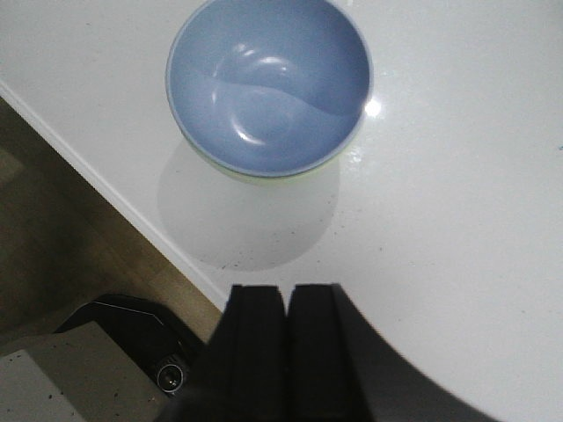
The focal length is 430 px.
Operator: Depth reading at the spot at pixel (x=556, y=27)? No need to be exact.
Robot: Depth: 15 inches.
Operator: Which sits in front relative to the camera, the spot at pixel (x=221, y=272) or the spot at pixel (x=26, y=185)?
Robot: The spot at pixel (x=221, y=272), I think.
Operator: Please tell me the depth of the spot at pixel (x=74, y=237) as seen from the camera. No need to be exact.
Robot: That's 42 inches.
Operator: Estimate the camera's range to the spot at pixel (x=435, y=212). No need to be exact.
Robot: Maybe 13 inches.
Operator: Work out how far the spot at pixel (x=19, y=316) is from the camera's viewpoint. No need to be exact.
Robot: Roughly 40 inches from the viewpoint.
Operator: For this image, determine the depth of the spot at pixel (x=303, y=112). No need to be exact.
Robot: Somewhere near 13 inches.
